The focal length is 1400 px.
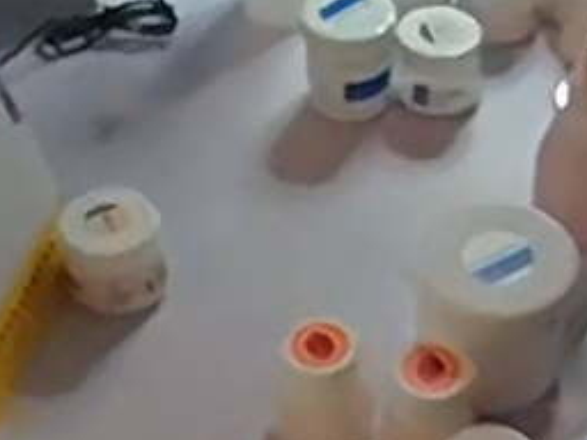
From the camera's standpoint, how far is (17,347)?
73.4cm

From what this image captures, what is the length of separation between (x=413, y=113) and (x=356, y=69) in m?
0.047

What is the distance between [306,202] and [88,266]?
0.159 metres

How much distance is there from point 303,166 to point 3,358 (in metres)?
0.225

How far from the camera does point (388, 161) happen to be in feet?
2.816

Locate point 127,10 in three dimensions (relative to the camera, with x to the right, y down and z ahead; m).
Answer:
(-0.106, -0.135, 0.934)

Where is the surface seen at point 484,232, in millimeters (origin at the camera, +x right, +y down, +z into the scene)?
(92, 6, 669)

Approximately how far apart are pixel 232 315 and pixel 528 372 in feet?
0.605

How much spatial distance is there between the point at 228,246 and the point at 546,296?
24.4 centimetres

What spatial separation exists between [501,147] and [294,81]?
0.439ft

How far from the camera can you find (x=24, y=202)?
71.8 centimetres

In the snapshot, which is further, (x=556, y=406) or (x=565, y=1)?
(x=565, y=1)

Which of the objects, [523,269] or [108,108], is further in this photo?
[108,108]

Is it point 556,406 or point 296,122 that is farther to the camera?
point 296,122

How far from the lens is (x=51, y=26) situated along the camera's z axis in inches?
35.66

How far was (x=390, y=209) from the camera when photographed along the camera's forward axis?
851mm

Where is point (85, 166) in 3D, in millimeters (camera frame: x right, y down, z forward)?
(-121, -31, 853)

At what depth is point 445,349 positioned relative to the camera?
2.130 feet

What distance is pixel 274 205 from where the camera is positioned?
2.777 feet

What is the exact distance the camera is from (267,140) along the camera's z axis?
2.809 ft

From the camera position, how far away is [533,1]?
2.999 ft
